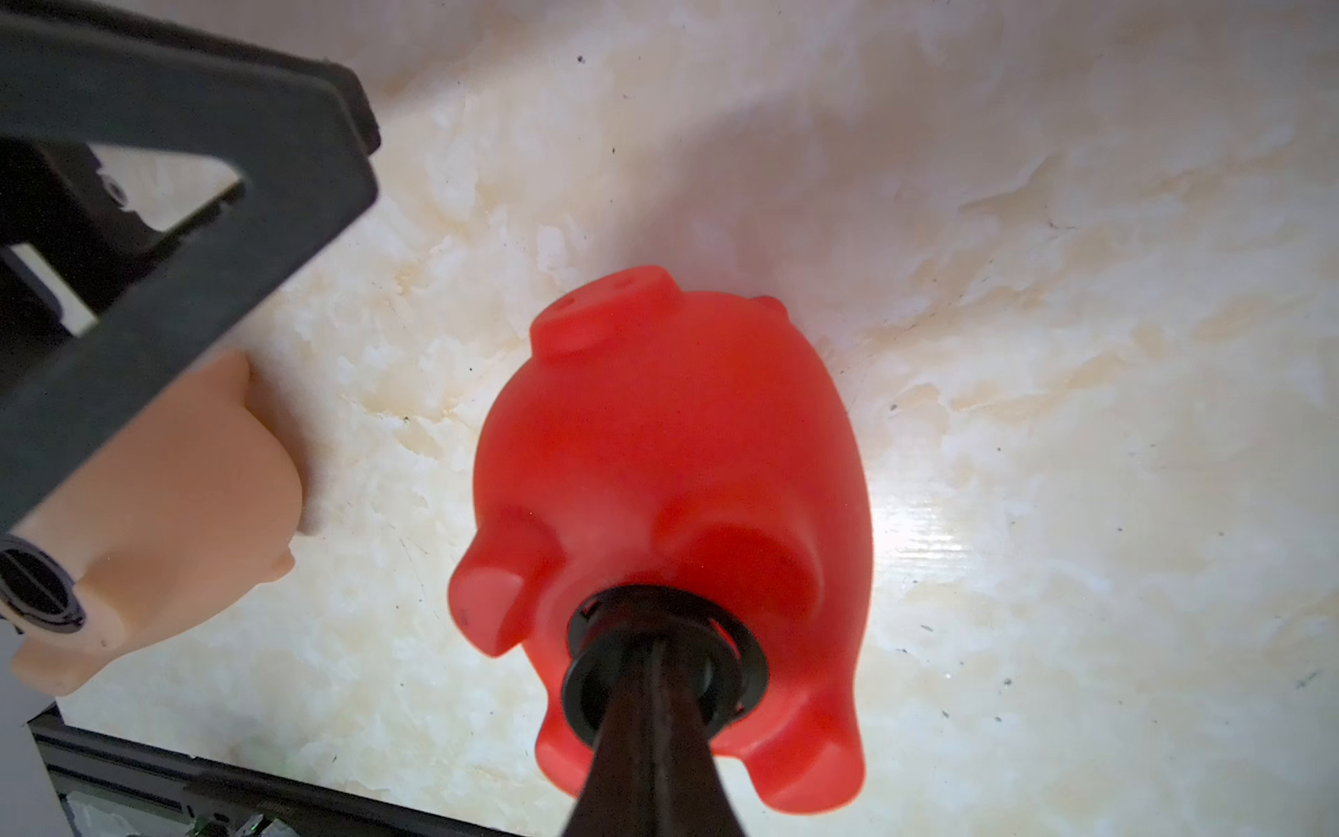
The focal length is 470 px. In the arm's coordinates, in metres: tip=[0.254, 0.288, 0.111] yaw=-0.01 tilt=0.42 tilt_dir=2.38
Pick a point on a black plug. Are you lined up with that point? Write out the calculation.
Black plug: at (745, 667)
Going straight down, the gripper lands at: (732, 492)
Offset right in the picture: about 0.018 m
Offset up in the picture: about 0.002 m
Picture right, in the arm's axes = (cos(yaw), sin(yaw)) = (cos(-0.01), sin(-0.01)) = (1.000, -0.010)
Picture up, in the arm's axes = (-sin(yaw), cos(yaw)) = (0.010, 1.000)
Move = offset right * picture right + offset up * picture up = 0.018 * (1.000, -0.010) + 0.002 * (0.010, 1.000) = (0.018, 0.002) m
Goal = tip + move = (0.254, 0.288) + (0.018, 0.002) = (0.272, 0.290) m
Length of the move = sqrt(0.018^2 + 0.002^2) = 0.018 m
Lined up (within 0.02 m)? 0.018 < 0.02, so yes
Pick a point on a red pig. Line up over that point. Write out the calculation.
Red pig: at (675, 450)
Going straight down, the gripper lands at: (732, 492)
Offset right in the picture: about 0.004 m
Offset up in the picture: about 0.043 m
Picture right, in the arm's axes = (cos(yaw), sin(yaw)) = (cos(-0.01), sin(-0.01)) = (1.000, -0.010)
Picture up, in the arm's axes = (-sin(yaw), cos(yaw)) = (0.010, 1.000)
Move = offset right * picture right + offset up * picture up = 0.004 * (1.000, -0.010) + 0.043 * (0.010, 1.000) = (0.004, 0.043) m
Goal = tip + move = (0.254, 0.288) + (0.004, 0.043) = (0.258, 0.331) m
Length of the move = sqrt(0.004^2 + 0.043^2) = 0.043 m
Lined up before moving (within 0.02 m)? 0.043 >= 0.02, so no
